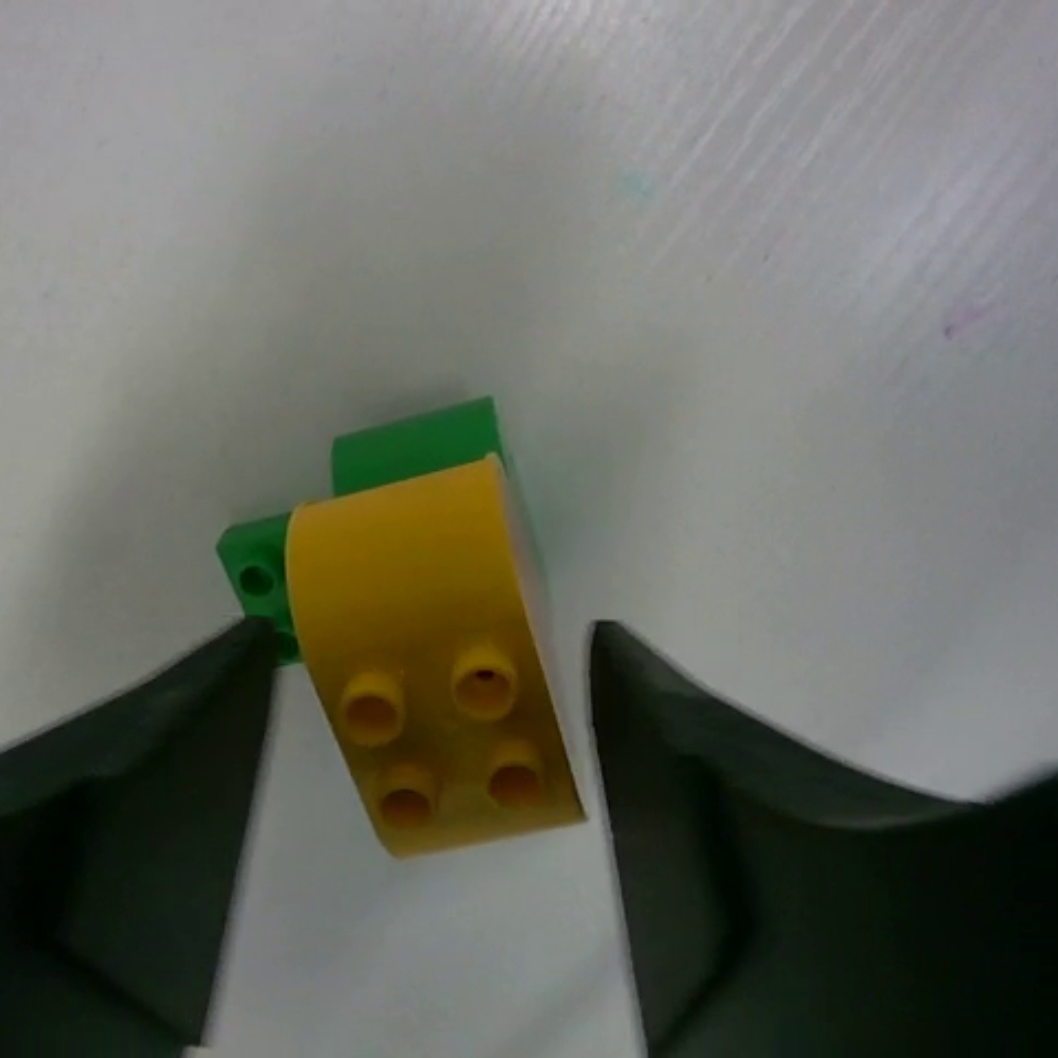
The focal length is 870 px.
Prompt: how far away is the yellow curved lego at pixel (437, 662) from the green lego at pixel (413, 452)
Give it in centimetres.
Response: 4.8

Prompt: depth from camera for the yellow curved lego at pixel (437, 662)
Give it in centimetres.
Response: 11.6

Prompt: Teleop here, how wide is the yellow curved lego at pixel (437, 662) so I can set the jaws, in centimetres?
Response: 3.1

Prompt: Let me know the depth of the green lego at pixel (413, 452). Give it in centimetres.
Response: 15.2

